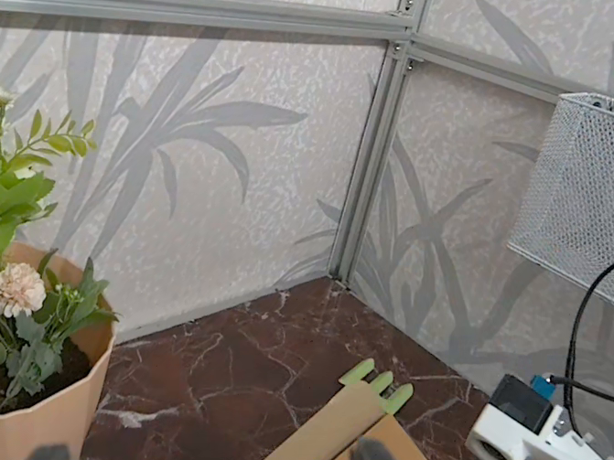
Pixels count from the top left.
The picture puts the spot at (527, 311) at a depth of 91.5 cm.
Between the spot at (533, 208) and the spot at (16, 426), the nearer to the camera turns out to be the spot at (16, 426).
In this image, the depth of the spot at (127, 311) is roughly 78.2 cm.
The range from the camera to the spot at (611, 385) is 86.5 cm.
The distance between the camera and the spot at (468, 81) comes out to 90.4 cm.
